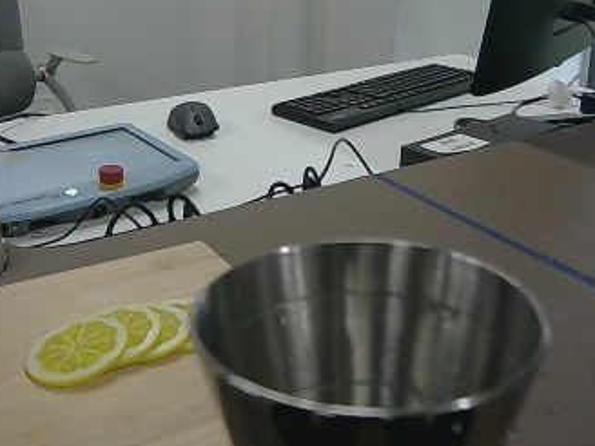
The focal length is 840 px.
The spot at pixel (x=6, y=31) appears at a camera distance of two thousand two hundred seventy-eight millimetres.
Relative to the camera, the spot at pixel (x=260, y=185) sits at a depth of one thousand eighty-seven millimetres.
The range from the camera to the spot at pixel (x=106, y=38) is two thousand six hundred fifty-four millimetres.
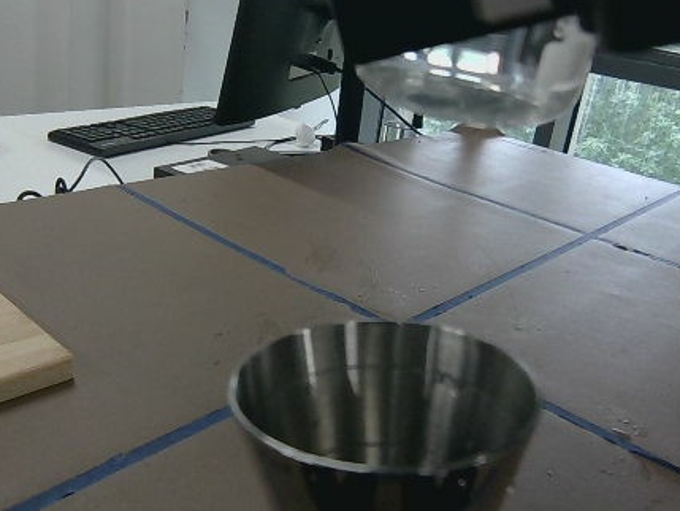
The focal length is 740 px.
The spot at pixel (x=281, y=221) appears at a camera distance of seven hundred ninety-nine millimetres.
Relative to the camera, the spot at pixel (x=530, y=384) sits at a depth of two hundred twenty-four millimetres.
The range from the camera to the spot at pixel (x=420, y=45) is one hundred eighteen millimetres.
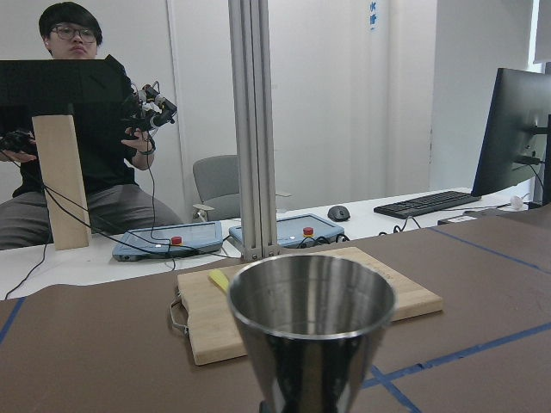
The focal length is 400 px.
The spot at pixel (x=361, y=108) appears at a camera distance of two thousand eight hundred eighty millimetres.
Relative to the camera, the spot at pixel (x=122, y=79) sits at a depth of one thousand one hundred seventy-five millimetres.
The range from the camera to the spot at pixel (x=337, y=77) is two thousand eight hundred fifty millimetres.
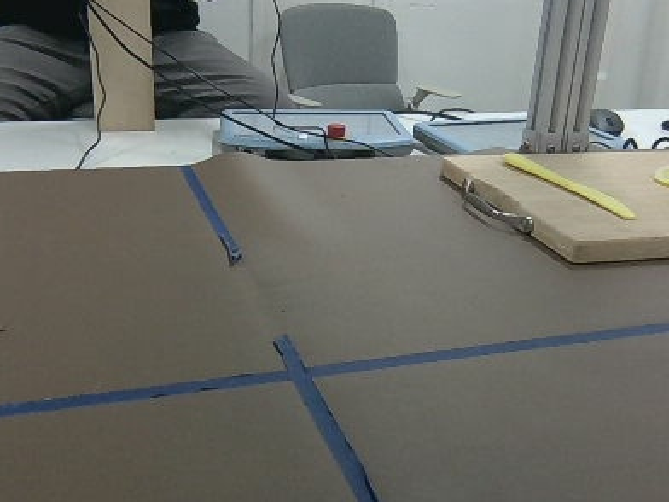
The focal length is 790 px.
The spot at pixel (x=244, y=41) appears at a camera distance of two thousand six hundred twenty-one millimetres.
Relative to the camera, the spot at pixel (x=456, y=289) sits at a depth of five hundred fifteen millimetres.
The range from the camera to the spot at pixel (x=378, y=171) is seven hundred sixty-eight millimetres.
